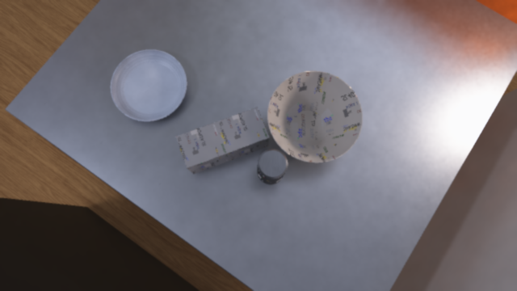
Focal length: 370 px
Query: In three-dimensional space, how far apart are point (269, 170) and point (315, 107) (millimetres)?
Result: 240
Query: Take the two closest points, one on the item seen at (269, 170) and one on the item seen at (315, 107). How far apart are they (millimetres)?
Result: 6
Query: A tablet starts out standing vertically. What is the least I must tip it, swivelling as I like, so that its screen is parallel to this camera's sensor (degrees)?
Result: 78
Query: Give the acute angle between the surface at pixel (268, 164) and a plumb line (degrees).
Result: 90
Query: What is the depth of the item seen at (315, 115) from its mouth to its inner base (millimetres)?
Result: 111
